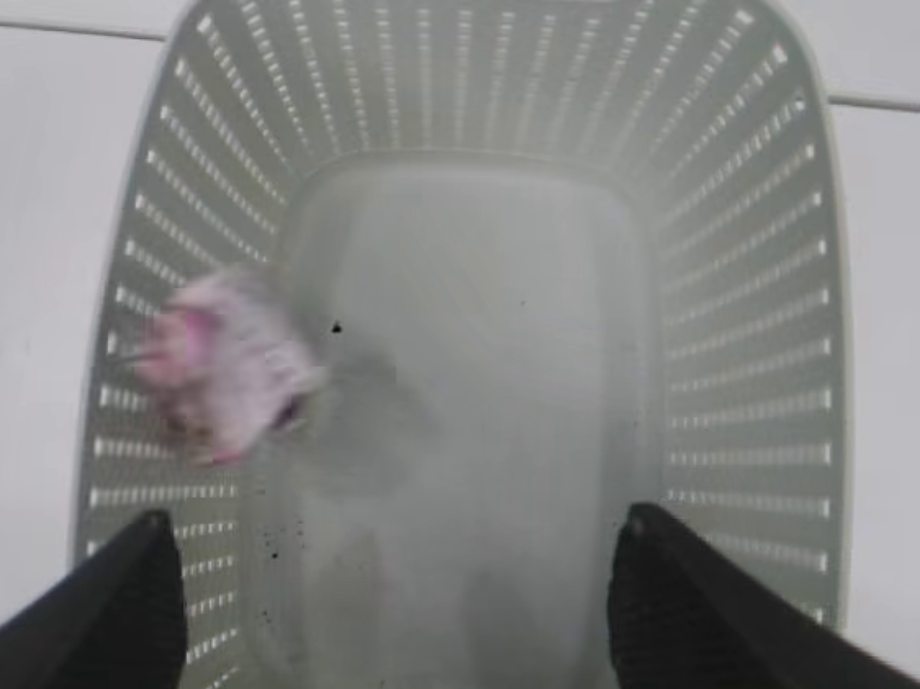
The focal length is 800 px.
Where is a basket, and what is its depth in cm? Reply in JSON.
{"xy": [544, 221], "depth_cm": 26.4}
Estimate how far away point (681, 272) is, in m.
0.24
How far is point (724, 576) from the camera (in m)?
0.09
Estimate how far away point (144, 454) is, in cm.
19.7
